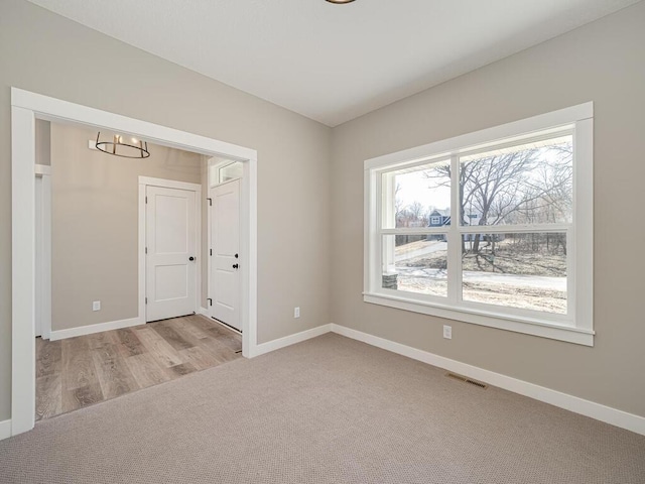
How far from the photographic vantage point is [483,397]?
7.67 ft

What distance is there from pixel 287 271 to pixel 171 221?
7.74ft

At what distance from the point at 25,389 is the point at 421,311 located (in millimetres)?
3187

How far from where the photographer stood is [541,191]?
2379mm

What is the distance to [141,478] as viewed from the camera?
5.07 ft

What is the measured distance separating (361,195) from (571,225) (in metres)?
2.05

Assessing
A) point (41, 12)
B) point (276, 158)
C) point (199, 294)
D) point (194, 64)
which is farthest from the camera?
point (199, 294)

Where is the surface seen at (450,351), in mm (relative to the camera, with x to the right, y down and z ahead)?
(1236, 1052, 2816)

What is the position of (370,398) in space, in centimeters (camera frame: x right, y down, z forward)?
(38, 125, 234)

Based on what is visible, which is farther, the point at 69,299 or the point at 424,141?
the point at 69,299

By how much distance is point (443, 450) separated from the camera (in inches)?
69.6

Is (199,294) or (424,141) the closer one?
(424,141)

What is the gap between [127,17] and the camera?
2047mm

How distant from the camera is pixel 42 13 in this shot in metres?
1.97

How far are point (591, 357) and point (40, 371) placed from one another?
4.65m

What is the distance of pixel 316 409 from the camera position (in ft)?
7.20

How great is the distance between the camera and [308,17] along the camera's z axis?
6.70ft

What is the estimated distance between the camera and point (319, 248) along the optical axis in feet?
12.8

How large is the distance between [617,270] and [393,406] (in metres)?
1.82

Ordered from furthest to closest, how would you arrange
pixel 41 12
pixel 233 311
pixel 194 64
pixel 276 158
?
1. pixel 233 311
2. pixel 276 158
3. pixel 194 64
4. pixel 41 12

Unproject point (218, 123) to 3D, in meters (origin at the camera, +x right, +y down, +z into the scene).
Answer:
(-1.03, -1.17, 2.88)

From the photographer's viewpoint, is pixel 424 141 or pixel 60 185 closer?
pixel 424 141

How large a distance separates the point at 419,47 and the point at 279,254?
7.89ft
